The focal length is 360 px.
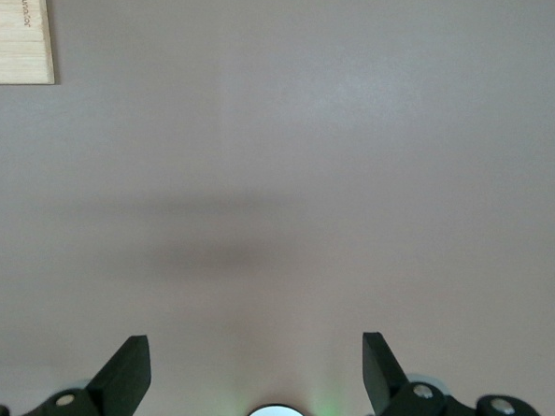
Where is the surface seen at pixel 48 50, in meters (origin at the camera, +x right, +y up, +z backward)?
(-0.371, 0.254, -0.582)

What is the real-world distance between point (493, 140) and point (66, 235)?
2.498 feet

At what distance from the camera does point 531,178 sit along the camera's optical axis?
60.2 centimetres

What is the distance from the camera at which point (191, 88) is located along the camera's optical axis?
23.43 inches

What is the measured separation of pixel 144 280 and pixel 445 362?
58.5cm

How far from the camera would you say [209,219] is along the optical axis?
2.095 feet

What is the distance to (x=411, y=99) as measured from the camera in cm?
58.5

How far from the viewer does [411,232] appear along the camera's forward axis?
24.77 inches

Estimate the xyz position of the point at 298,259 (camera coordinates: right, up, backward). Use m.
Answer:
(0.038, -0.092, -0.647)

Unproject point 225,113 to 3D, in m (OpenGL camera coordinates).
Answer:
(-0.086, 0.157, -0.601)

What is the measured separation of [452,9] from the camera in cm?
55.5

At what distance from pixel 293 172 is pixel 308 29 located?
0.749 ft

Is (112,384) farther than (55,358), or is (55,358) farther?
(55,358)

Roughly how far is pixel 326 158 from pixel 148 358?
50.1 cm

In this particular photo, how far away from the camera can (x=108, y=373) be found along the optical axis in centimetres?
11.9

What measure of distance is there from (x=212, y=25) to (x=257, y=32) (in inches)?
2.85

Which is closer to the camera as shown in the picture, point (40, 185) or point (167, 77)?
point (167, 77)

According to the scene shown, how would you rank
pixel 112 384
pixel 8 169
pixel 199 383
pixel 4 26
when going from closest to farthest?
pixel 112 384 → pixel 4 26 → pixel 8 169 → pixel 199 383

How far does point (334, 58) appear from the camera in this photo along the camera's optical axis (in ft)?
1.892

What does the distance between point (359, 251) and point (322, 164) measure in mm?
166

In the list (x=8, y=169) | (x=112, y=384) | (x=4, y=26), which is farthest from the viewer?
(x=8, y=169)

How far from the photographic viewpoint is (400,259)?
640 millimetres
